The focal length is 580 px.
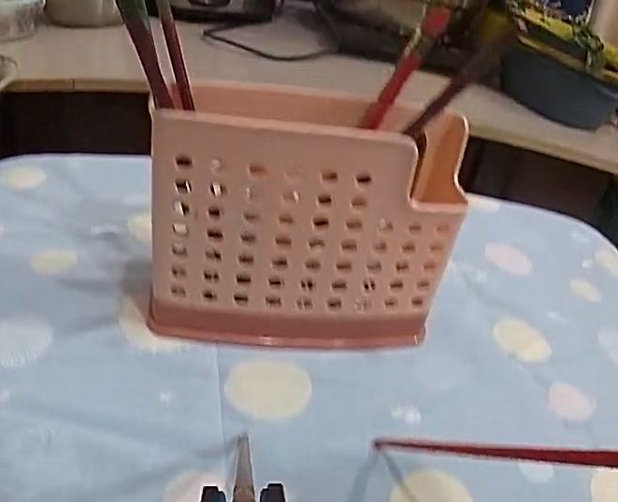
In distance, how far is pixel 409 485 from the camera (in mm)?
285

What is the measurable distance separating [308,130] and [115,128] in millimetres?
584

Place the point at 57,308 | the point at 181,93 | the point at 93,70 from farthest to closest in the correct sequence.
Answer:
1. the point at 93,70
2. the point at 57,308
3. the point at 181,93

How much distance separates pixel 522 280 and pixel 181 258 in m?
0.301

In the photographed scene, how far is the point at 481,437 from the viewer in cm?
32.2

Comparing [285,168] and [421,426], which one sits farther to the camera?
[421,426]

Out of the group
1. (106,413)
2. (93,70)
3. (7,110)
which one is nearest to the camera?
(106,413)

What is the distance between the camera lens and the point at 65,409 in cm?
28.4

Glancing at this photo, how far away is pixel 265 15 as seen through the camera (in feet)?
3.158

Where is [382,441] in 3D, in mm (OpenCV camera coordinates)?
(43, 104, 306)

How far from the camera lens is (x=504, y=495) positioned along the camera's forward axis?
0.288 m

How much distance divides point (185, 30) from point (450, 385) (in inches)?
28.31

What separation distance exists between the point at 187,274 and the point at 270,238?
5.4 centimetres

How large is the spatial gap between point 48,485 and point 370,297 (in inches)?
8.46

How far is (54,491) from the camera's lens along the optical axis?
0.794 ft

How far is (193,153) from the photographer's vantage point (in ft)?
0.937

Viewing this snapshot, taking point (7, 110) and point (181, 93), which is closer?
point (181, 93)

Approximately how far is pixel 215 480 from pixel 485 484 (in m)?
0.151

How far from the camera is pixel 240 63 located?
29.33 inches

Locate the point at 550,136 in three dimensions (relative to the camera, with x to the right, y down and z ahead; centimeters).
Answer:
(35.0, -17.6, 77.6)

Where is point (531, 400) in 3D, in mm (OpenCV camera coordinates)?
(151, 94, 355)

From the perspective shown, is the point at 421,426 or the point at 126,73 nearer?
the point at 421,426

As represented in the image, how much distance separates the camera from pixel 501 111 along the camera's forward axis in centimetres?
81.8
